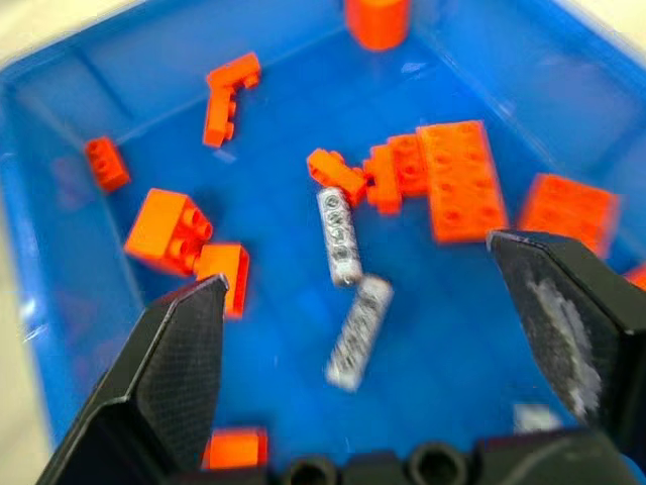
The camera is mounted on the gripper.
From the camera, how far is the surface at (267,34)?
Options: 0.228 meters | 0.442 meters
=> 0.228 meters
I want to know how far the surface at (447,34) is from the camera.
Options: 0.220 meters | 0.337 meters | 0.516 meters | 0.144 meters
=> 0.220 meters
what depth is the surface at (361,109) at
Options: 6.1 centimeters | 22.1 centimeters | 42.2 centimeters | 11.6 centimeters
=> 22.1 centimeters
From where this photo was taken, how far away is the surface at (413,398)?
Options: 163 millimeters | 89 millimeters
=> 163 millimeters
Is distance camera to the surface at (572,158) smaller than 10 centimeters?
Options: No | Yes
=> No
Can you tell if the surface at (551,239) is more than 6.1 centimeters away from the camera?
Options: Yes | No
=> Yes
